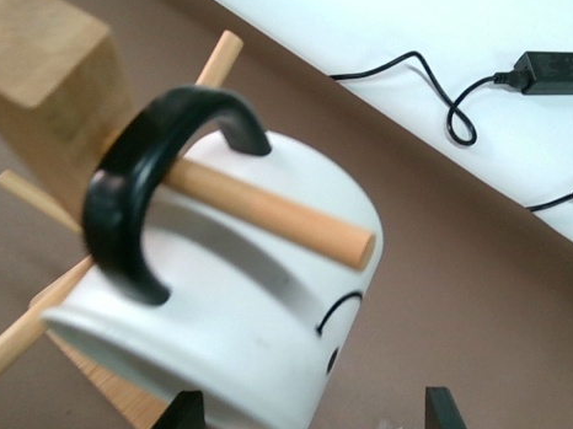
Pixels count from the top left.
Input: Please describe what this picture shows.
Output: The picture shows a white mug with a black handle hanging on a wooden rack with several pegs, above a brown surface, with a black cable lying on a white area in the upper right.
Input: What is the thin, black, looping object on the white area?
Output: It is a cable connected to a black, box-shaped object.
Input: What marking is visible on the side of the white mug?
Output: The white mug bears a thin, curved black line with a small dark mark near it.
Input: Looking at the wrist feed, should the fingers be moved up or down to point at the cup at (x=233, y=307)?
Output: up
